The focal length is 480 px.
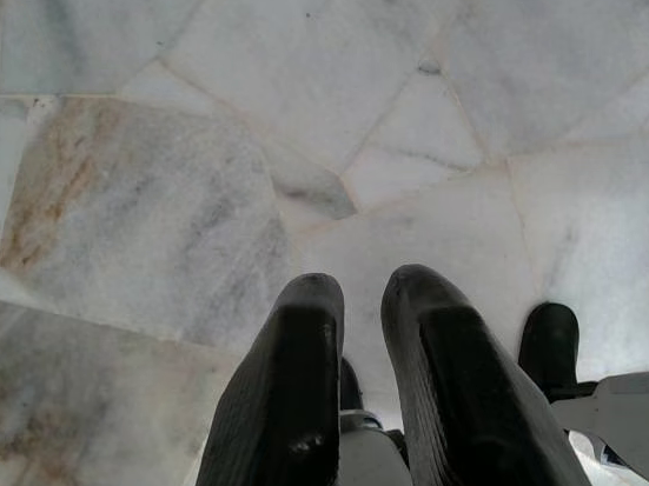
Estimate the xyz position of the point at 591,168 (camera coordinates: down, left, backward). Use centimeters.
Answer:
(-10.4, -37.6, -66.7)

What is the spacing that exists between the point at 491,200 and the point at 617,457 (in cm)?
35.2

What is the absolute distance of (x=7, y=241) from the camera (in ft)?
2.277

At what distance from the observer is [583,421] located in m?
0.469

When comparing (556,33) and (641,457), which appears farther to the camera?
(556,33)

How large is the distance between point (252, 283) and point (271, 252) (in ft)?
0.164

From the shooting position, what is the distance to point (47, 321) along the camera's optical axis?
0.679 m

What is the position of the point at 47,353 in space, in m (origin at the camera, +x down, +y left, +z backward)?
(0.158, 0.393, -0.675)

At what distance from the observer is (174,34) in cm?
71.4

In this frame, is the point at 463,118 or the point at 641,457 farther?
the point at 463,118

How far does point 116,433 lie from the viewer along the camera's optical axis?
659mm

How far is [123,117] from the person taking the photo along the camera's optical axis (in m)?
0.704

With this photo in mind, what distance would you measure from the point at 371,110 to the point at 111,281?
0.444 m

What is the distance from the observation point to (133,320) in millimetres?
672

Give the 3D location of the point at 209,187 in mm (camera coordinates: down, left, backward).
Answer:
(-78, 164, -685)

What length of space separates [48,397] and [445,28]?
2.541 ft

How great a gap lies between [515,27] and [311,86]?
0.307 metres

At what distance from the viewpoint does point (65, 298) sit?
0.681m

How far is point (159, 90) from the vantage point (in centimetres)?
70.5

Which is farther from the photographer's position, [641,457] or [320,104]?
[320,104]

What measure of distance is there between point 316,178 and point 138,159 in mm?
260
